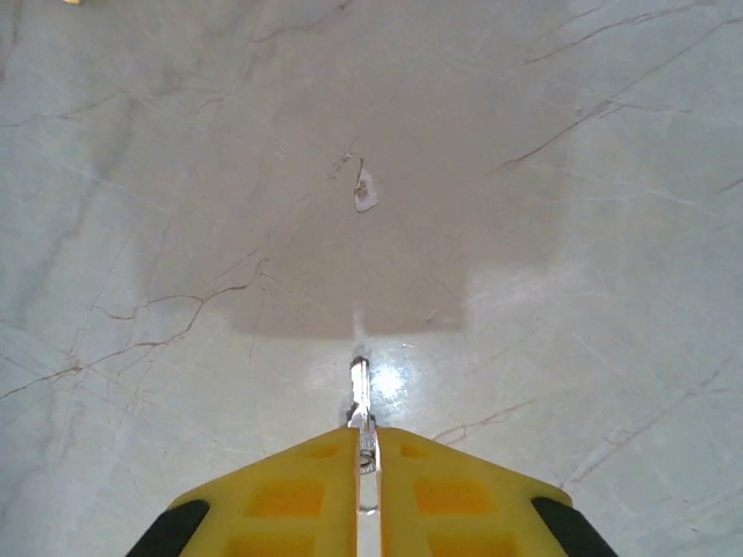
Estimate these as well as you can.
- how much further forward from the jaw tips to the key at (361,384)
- That'd be 28 millimeters.
